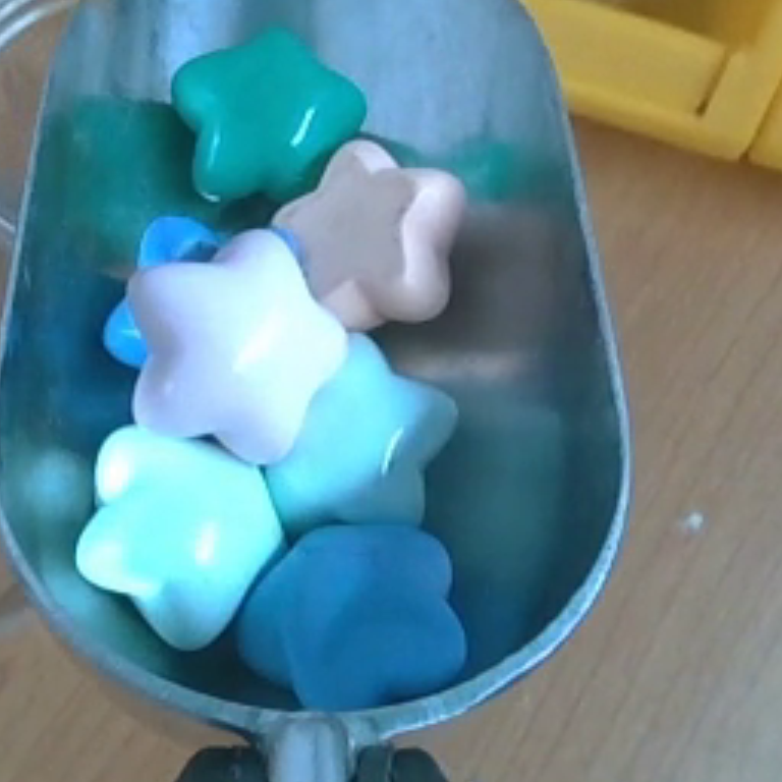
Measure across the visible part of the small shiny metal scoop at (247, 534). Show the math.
Real span: about 5.2 cm
Edge pixels: (4, 534), (618, 534)
Apparent span = 618 - 4 = 614 px
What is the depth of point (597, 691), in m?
0.30
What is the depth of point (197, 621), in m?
0.11
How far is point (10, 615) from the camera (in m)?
0.29
